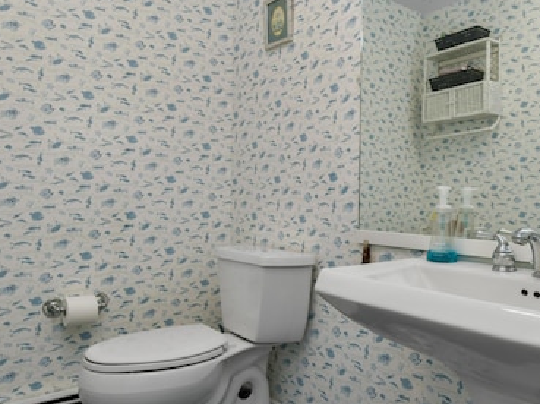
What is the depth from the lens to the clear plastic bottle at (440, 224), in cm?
129.3
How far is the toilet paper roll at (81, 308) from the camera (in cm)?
173.7
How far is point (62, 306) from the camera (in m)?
1.754
